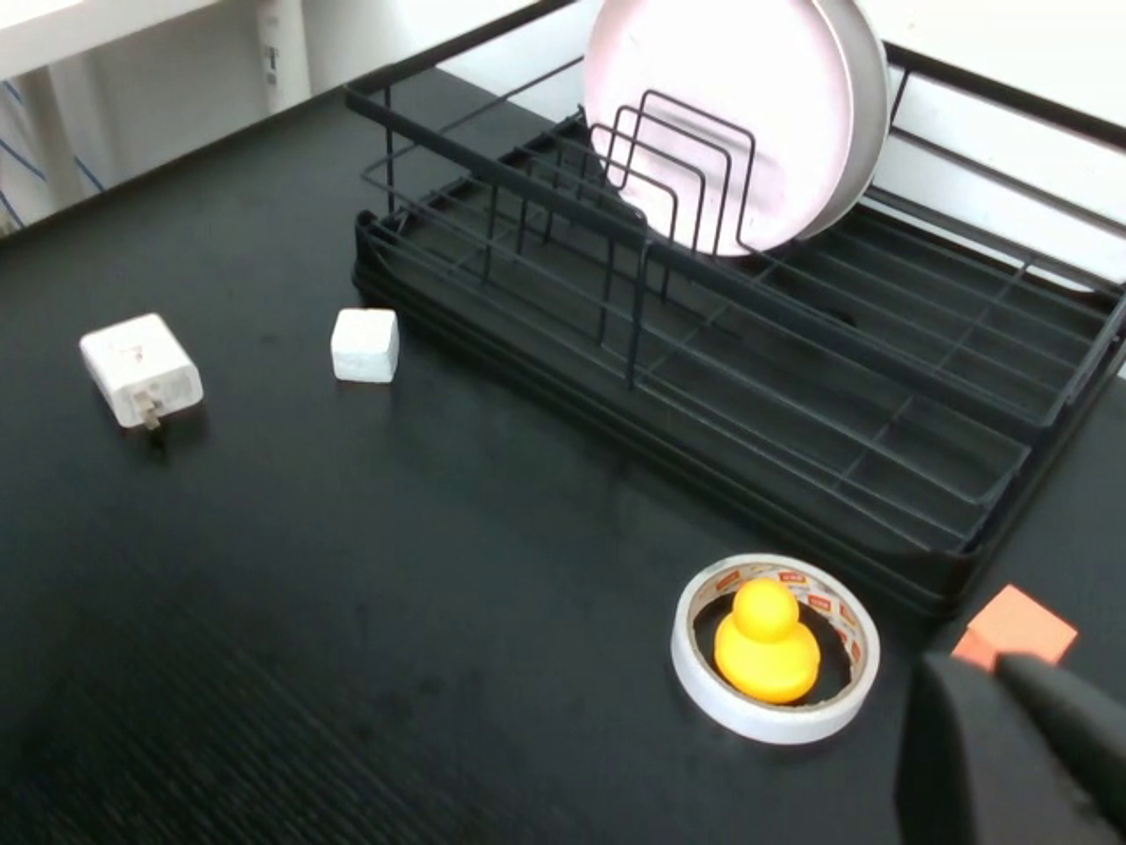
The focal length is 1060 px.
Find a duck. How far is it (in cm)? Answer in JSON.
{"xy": [767, 655], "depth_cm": 50.0}
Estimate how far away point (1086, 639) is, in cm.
55.4
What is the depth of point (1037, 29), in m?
0.680
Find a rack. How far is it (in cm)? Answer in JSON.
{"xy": [933, 426], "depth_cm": 64.6}
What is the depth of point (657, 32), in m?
0.696
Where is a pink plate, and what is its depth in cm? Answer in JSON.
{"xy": [713, 71], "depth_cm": 69.3}
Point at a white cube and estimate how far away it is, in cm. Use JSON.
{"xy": [365, 335], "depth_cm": 62.8}
